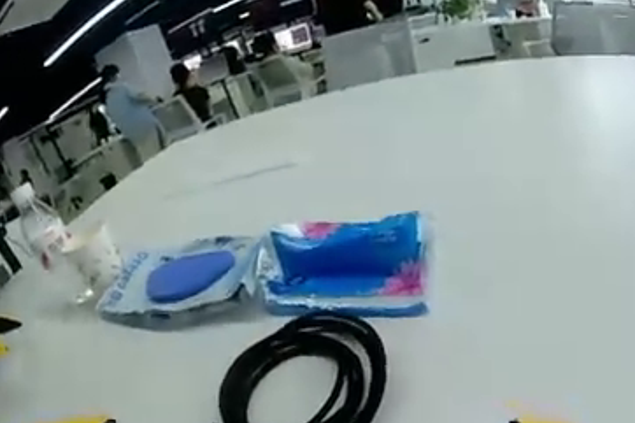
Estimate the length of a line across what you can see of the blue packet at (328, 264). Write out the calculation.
Physical span ≈ 13.4 cm
Edge pixels: (258, 264), (425, 264)
Apparent span = 425 − 258 = 167 px
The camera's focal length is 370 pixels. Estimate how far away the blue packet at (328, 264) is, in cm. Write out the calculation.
Distance from the camera = focal length × physical span ÷ apparent span = 370 × 13.4 ÷ 167 = 29.7 cm
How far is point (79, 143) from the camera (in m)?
4.630
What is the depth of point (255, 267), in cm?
29.9
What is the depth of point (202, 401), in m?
0.234
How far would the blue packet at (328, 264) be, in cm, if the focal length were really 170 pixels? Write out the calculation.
Distance from the camera = focal length × physical span ÷ apparent span = 170 × 13.4 ÷ 167 = 13.6 cm
